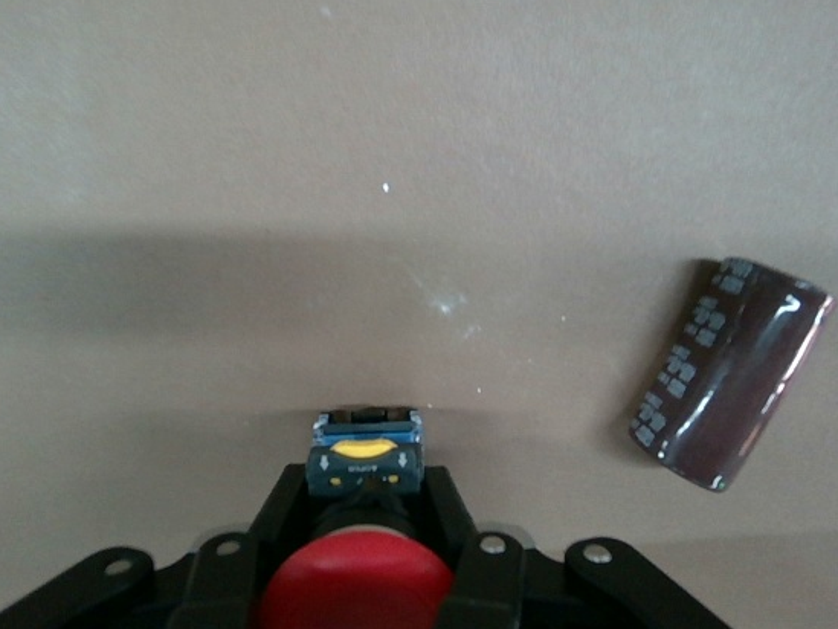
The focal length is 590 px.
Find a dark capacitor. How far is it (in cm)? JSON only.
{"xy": [730, 370], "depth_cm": 15.8}
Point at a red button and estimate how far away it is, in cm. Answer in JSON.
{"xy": [356, 590], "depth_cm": 10.2}
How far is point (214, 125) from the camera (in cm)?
16.5
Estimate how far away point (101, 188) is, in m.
0.166
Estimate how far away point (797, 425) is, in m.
0.187
